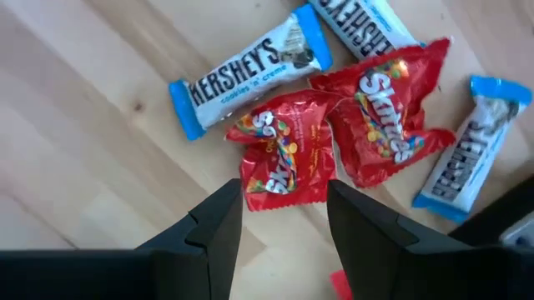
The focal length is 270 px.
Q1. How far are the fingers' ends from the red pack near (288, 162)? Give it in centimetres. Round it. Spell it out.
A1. Four centimetres

